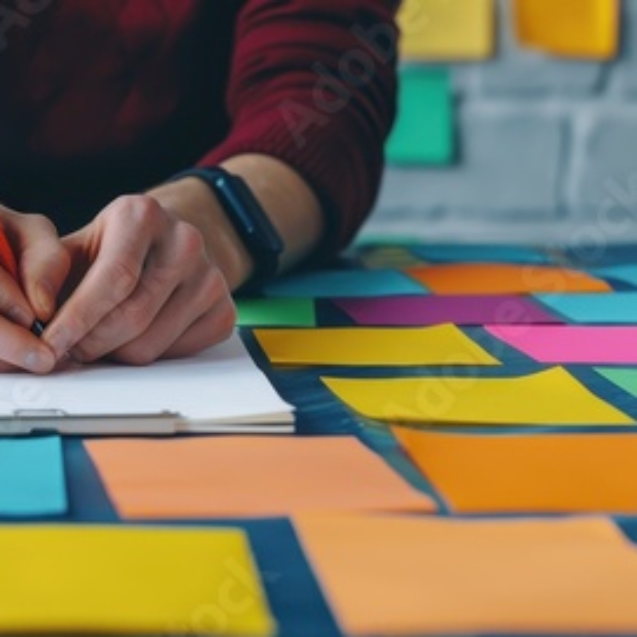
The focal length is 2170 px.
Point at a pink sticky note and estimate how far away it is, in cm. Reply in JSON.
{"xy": [445, 311], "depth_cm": 115.0}
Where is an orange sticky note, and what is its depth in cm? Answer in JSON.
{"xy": [247, 478], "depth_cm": 82.5}
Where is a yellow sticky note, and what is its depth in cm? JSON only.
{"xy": [78, 581], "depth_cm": 72.2}
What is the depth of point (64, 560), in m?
0.737
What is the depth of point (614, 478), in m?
0.828
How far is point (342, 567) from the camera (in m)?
0.739
